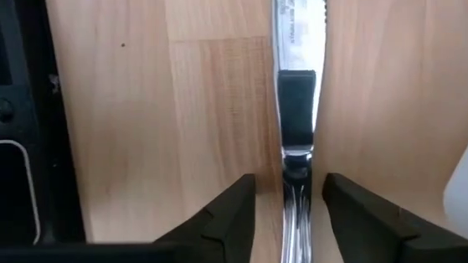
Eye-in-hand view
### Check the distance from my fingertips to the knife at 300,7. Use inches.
2.6in.

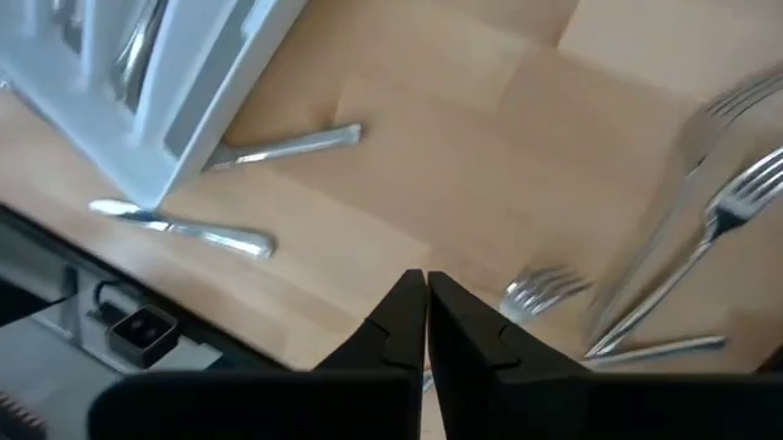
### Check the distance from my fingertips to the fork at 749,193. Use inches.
8.3in.

